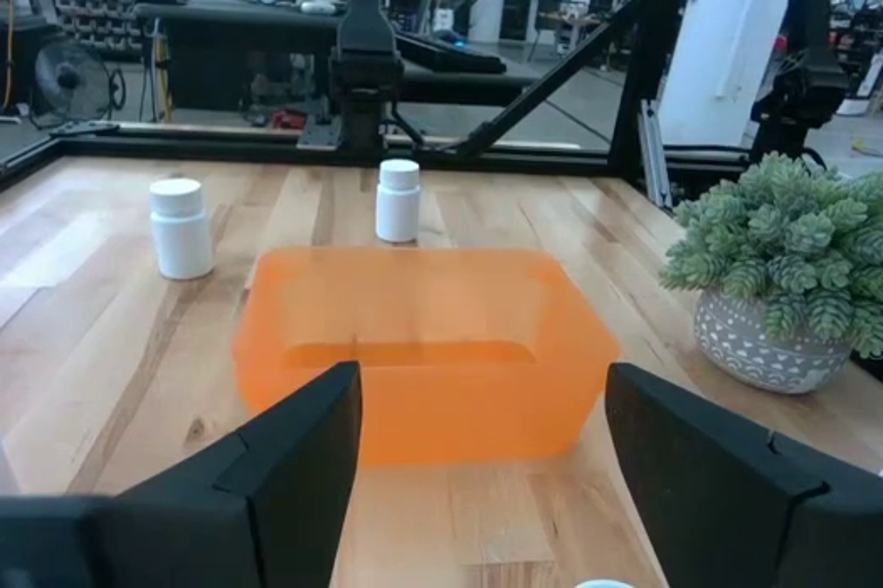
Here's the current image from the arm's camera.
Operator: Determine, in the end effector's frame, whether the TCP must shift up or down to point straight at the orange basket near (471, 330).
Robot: For pointing at the orange basket near (471, 330), the required vertical shift in the tool frame is down.
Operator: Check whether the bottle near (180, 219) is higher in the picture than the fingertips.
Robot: Yes.
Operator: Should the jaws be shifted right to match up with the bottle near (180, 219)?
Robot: no
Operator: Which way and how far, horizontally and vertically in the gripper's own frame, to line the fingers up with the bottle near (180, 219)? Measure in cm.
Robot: The in-plane displacement from the gripper axis to the bottle near (180, 219) amounts to 20.6 cm left and 3.3 cm down.
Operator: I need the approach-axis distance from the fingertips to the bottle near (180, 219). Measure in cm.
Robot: The forward distance from the fingertips along the gripper's axis to the bottle near (180, 219) is 30.8 cm.
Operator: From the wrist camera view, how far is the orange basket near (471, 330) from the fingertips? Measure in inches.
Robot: Right now, the orange basket near (471, 330) is 10.6 in from the gripper tips.
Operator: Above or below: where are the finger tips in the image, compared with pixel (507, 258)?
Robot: The finger tips appear below pixel (507, 258) in the image.
